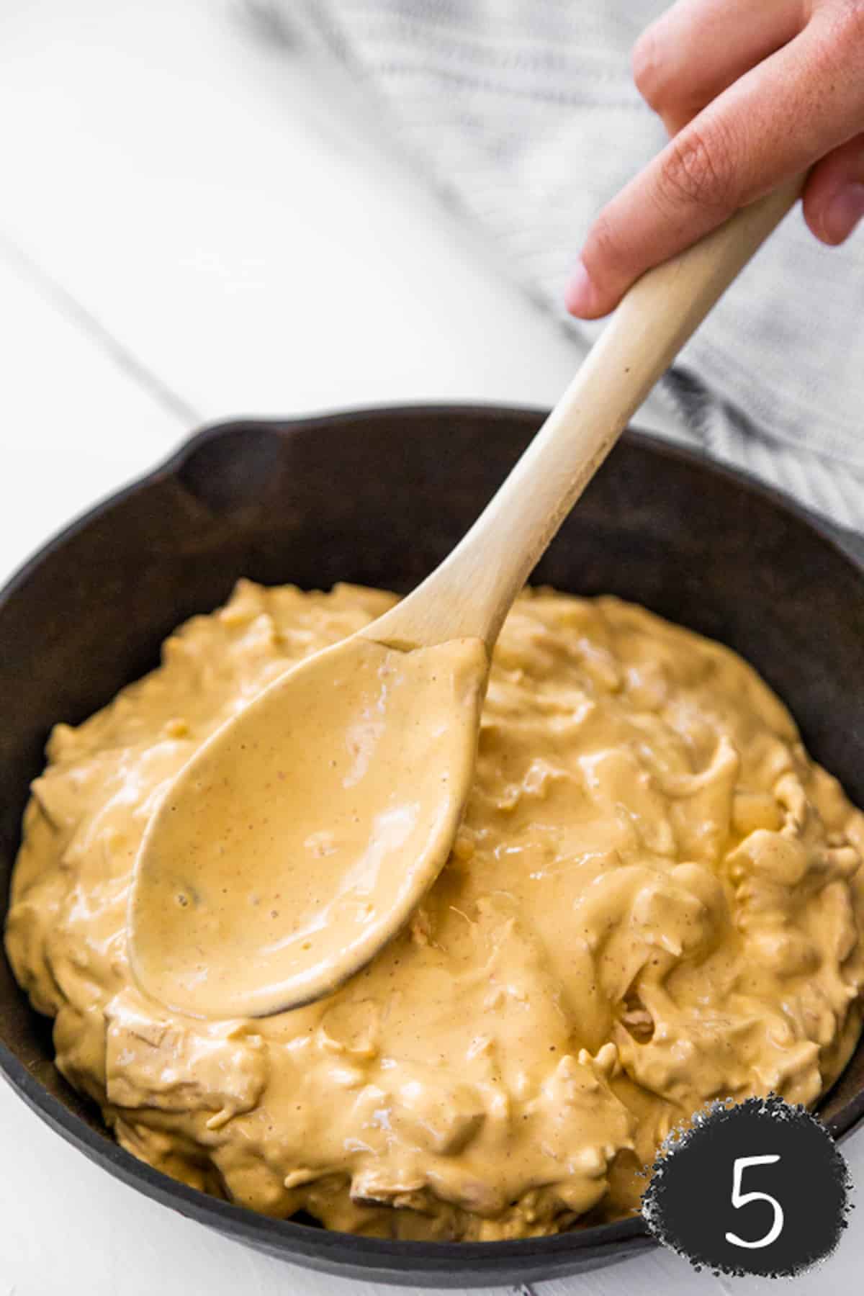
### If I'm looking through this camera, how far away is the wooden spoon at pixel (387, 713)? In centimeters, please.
approx. 42.3 cm

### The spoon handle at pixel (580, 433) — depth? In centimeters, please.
approx. 42.4 cm

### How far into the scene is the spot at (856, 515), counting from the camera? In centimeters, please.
approx. 52.9 cm

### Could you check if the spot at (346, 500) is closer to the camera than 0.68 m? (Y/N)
Y

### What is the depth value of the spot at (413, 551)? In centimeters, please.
approx. 50.5 cm

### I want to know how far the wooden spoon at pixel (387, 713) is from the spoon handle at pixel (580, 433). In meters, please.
approx. 0.067 m

